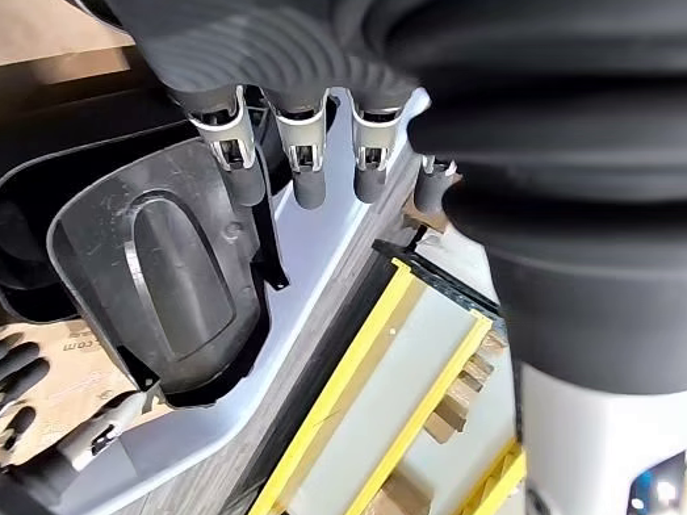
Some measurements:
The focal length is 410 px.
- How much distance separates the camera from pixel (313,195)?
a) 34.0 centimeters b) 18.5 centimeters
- b) 18.5 centimeters
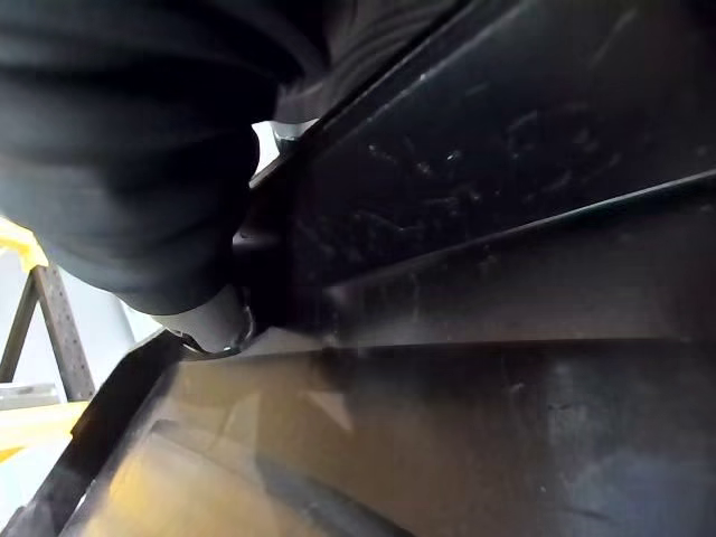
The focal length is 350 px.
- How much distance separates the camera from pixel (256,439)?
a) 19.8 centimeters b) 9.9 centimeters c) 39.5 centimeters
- b) 9.9 centimeters
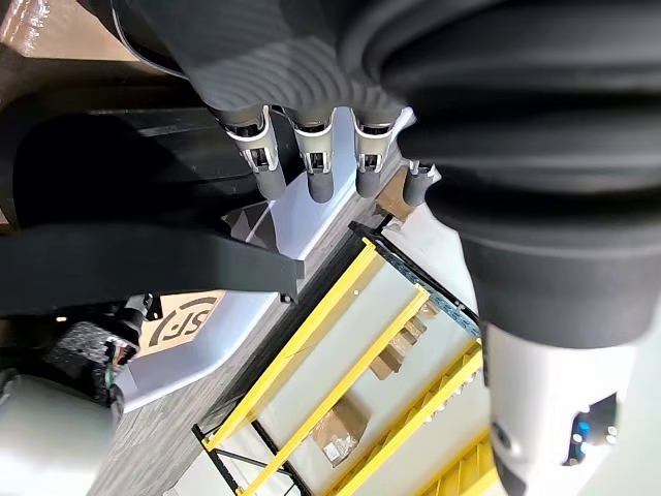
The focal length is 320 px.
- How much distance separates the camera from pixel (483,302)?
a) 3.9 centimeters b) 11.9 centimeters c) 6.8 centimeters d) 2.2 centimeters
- c) 6.8 centimeters
